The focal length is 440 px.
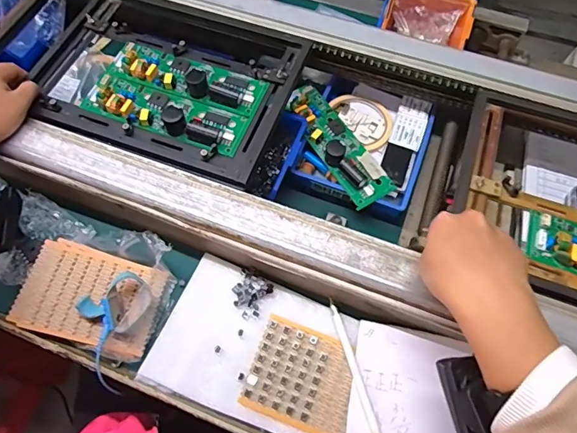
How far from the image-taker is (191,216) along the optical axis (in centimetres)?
43.9

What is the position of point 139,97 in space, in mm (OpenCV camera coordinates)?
(-175, -140, 513)

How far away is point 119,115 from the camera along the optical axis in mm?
500

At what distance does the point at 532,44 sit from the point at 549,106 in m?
1.517

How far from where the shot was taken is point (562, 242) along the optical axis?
0.434 m

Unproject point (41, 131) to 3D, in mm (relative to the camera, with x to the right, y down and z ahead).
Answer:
(-271, -94, 477)

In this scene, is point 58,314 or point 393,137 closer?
point 58,314

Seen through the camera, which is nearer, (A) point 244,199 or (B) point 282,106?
(A) point 244,199

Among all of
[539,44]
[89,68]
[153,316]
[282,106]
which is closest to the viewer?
[153,316]

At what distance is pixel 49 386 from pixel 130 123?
30.30 inches

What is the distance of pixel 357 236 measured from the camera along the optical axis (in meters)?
0.433

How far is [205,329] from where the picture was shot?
17.53 inches

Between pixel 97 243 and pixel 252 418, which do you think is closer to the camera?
pixel 252 418

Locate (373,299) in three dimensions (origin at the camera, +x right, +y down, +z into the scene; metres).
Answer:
(0.078, 0.076, 0.417)

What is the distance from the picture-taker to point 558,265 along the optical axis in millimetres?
436

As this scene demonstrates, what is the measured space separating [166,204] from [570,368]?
350 mm

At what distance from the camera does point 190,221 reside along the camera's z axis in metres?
0.441

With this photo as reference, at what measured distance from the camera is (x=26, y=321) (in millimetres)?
431

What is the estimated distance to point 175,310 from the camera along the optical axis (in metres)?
0.453

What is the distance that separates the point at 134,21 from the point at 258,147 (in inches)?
12.18

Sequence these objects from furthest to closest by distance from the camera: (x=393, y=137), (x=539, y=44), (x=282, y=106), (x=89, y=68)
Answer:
(x=539, y=44) > (x=89, y=68) > (x=393, y=137) > (x=282, y=106)

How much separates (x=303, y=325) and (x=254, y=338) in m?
0.050

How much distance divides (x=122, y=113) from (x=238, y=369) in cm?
30.6
